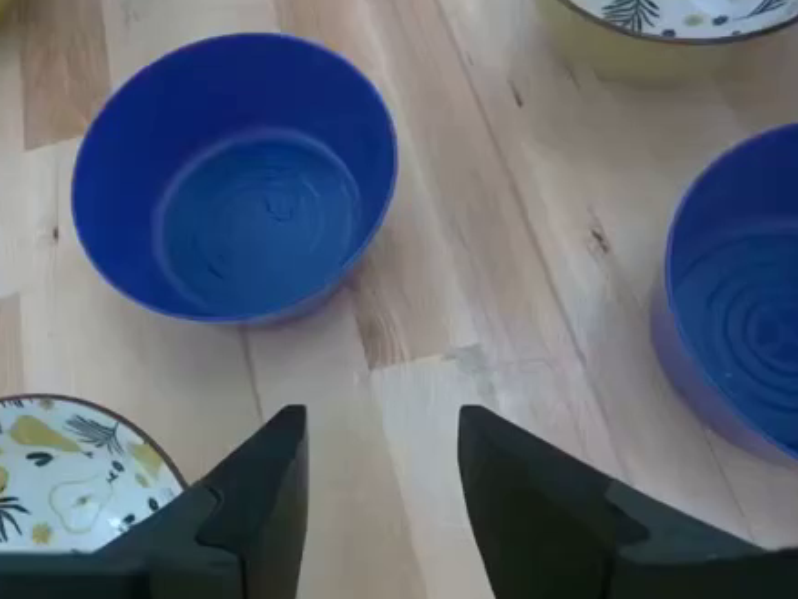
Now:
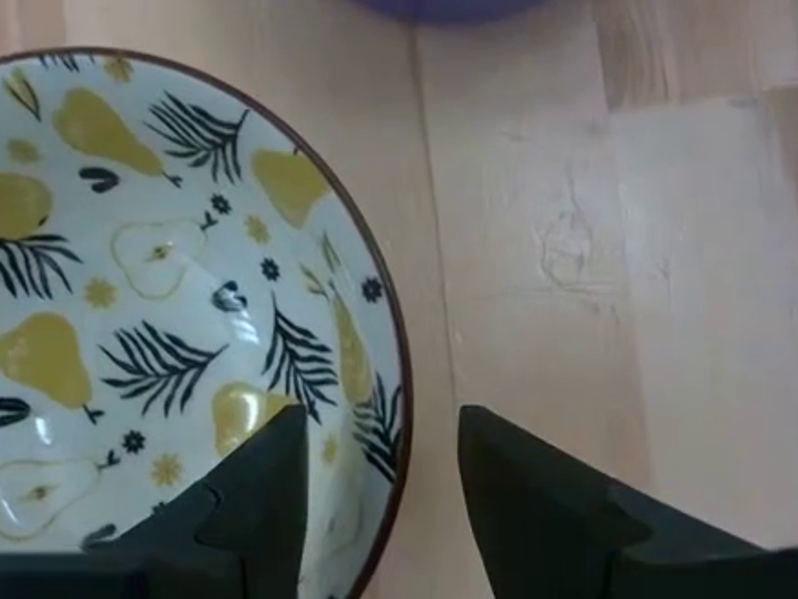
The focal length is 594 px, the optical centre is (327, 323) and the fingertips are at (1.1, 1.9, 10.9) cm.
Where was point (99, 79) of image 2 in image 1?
[35, 410]
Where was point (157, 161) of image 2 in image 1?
[76, 445]
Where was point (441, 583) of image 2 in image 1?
out of view
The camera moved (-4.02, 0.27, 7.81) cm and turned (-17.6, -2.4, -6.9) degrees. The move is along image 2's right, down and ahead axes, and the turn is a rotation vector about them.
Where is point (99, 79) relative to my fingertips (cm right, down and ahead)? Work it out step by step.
Same point in image 1: (35, 410)
Lens distortion: small
Corrected for the turn = (35, 410) rotated by (17.6, 2.4, 6.9) degrees = (65, 192)
Shift in y = 192 - 79 = 113 px
Pixels from centre = 192 - 323 = -131 px
Depth = (focal length * move down - pixels from centre * move ahead) / shift = (594 * 0.27 - (-131) * 7.81) / 113 = (160.38 - (-1023.11)) / 113 = 1183.49 / 113 = 10.5 cm
Right of the camera = (x - centre x) * depth / focal length = (99 - 327) * 10.5 / 594 = -4.0 cm
Down from the camera = (y - centre y) * depth / focal length = (79 - 323) * 10.5 / 594 = -4.3 cm
Offset = (right, down, depth) - fingertips = (-4.0, -4.3, 10.5) - (1.1, 1.9, 10.9) = (-5.1, -6.2, -0.4) cm
Between the fingers? no
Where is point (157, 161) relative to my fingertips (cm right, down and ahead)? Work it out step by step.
Same point in image 1: (76, 445)
Lens distortion: small
Corrected for the turn = (76, 445) rotated by (17.6, 2.4, 6.9) degrees = (105, 232)
Shift in y = 232 - 161 = 71 px
Pixels from centre = 232 - 323 = -91 px
Depth = (focal length * move down - pixels from centre * move ahead) / shift = (594 * 0.27 - (-91) * 7.81) / 71 = (160.38 - (-710.71)) / 71 = 871.09 / 71 = 12.3 cm
Right of the camera = (x - centre x) * depth / focal length = (157 - 327) * 12.3 / 594 = -3.5 cm
Down from the camera = (y - centre y) * depth / focal length = (161 - 323) * 12.3 / 594 = -3.4 cm
Offset = (right, down, depth) - fingertips = (-3.5, -3.4, 12.3) - (1.1, 1.9, 10.9) = (-4.6, -5.3, 1.4) cm
Between the fingers? no
